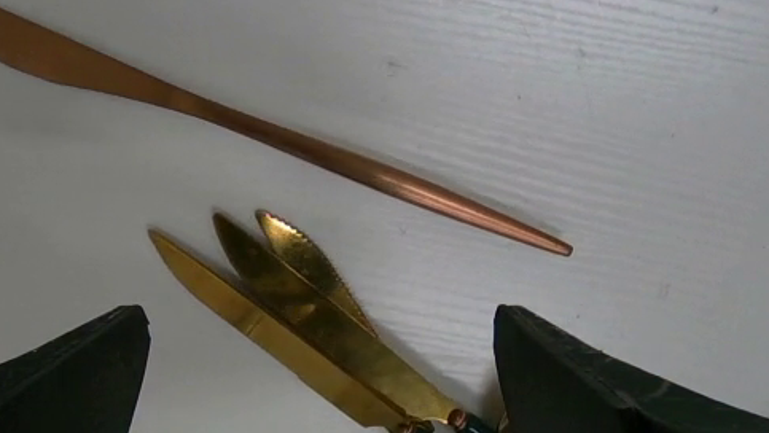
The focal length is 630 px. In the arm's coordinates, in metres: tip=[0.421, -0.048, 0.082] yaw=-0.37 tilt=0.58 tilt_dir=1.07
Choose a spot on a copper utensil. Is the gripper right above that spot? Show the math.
Copper utensil: at (15, 42)
Going straight down, the gripper lands at: (307, 238)
Error right in the image ≈ -0.085 m
Error up in the image ≈ 0.065 m
Image right, in the arm's axes = (cos(yaw), sin(yaw)) = (cos(-0.37), sin(-0.37)) = (0.932, -0.362)
Image up, in the arm's axes = (-sin(yaw), cos(yaw)) = (0.362, 0.932)
Move = error right × image right + error up × image up = -0.085 × (0.932, -0.362) + 0.065 × (0.362, 0.932) = (-0.056, 0.091) m
Target = tip + move = (0.421, -0.048) + (-0.056, 0.091) = (0.365, 0.043) m
Distance to move = √((-0.056)² + 0.091²) = 0.107 m
Lined up (within 0.02 m)? 0.107 ≥ 0.02, so no
